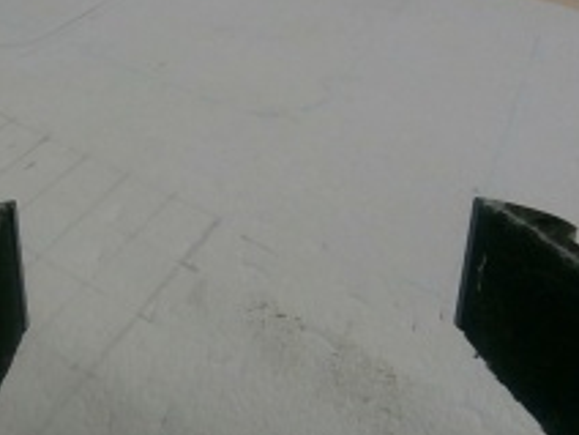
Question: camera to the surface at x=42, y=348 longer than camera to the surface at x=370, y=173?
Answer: no

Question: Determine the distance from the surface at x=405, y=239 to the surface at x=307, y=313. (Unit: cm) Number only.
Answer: 5.0

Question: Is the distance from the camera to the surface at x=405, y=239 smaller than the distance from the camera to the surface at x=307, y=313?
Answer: no

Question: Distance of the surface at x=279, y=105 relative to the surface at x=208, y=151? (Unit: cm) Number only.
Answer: 4.6

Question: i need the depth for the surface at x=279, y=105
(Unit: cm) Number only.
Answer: 25.9

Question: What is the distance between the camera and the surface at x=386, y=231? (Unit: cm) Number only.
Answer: 21.5

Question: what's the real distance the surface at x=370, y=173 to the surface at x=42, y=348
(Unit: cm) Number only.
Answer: 13.6

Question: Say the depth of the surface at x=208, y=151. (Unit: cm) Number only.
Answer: 23.0

